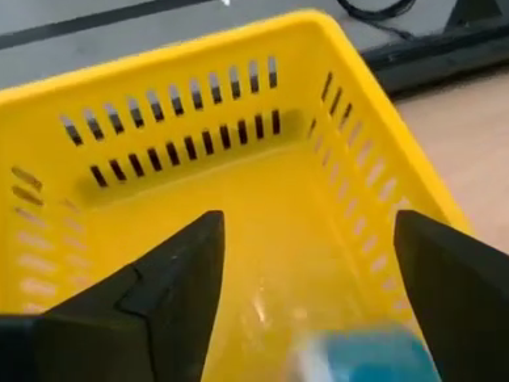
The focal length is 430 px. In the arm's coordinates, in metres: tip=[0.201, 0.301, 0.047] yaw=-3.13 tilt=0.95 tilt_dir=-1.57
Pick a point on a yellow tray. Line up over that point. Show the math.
Yellow tray: at (240, 124)
Where the gripper would land: (295, 279)
Offset right in the image ≈ -0.020 m
Offset up in the image ≈ 0.054 m
Image right, in the arm's axes = (cos(yaw), sin(yaw)) = (cos(-3.13), sin(-3.13)) = (-1.000, -0.012)
Image up, in the arm's axes = (-sin(yaw), cos(yaw)) = (0.012, -1.000)
Move = offset right · image right + offset up · image up = -0.020 · (-1.000, -0.012) + 0.054 · (0.012, -1.000) = (0.021, -0.054) m
Target = tip + move = (0.201, 0.301) + (0.021, -0.054) = (0.222, 0.247) m
Distance to move = √(0.021² + (-0.054)²) = 0.058 m
Lined up before moving (within 0.02 m)? 0.058 ≥ 0.02, so no
